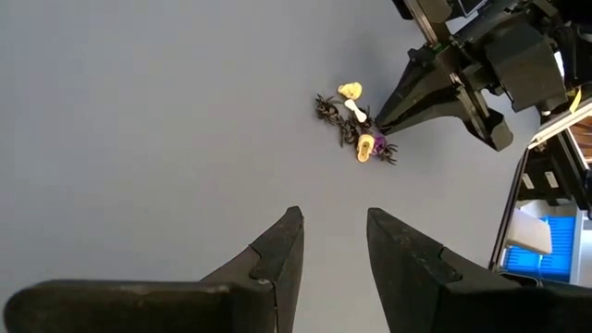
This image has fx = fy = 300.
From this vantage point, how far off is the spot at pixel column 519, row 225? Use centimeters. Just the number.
72.1
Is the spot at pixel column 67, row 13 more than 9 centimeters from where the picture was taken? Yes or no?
yes
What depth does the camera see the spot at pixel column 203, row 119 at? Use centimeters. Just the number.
19.8
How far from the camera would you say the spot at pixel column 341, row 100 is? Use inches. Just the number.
10.9
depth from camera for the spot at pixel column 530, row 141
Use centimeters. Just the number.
54.3
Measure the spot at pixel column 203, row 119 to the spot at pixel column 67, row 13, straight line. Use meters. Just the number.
0.091
